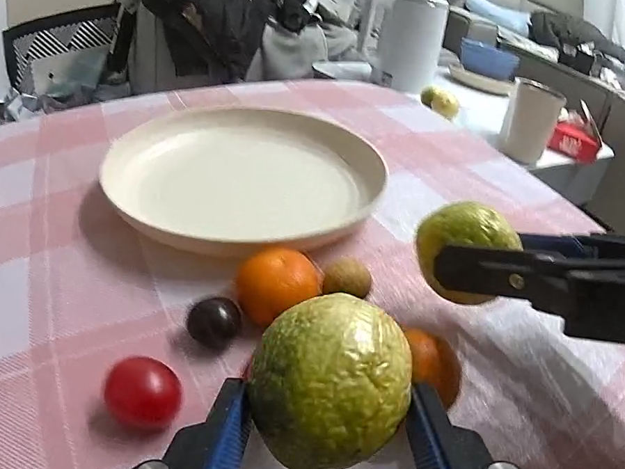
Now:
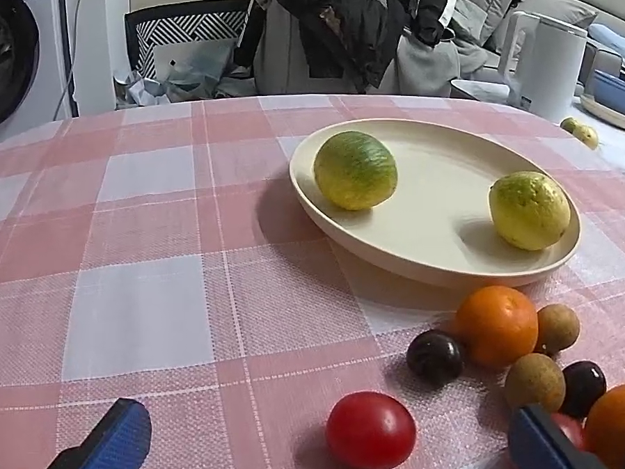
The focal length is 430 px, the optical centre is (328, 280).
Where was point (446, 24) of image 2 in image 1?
[312, 10]
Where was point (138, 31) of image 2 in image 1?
[15, 47]
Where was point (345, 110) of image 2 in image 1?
[180, 104]
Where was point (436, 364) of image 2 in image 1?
[206, 327]
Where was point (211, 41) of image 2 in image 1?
[86, 49]
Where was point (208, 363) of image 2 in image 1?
[25, 350]
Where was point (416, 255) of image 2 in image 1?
[213, 230]
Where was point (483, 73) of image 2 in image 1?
[350, 54]
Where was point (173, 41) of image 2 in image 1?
[50, 53]
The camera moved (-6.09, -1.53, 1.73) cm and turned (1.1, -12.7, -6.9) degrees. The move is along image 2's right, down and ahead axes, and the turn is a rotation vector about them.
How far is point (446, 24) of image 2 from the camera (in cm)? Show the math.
Same point in image 1: (312, 10)
Lens distortion: too large to triangulate
Estimated depth ~ 111.4 cm
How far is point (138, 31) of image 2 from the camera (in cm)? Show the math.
Same point in image 1: (15, 47)
Lens distortion: too large to triangulate
Estimated depth ~ 146.0 cm
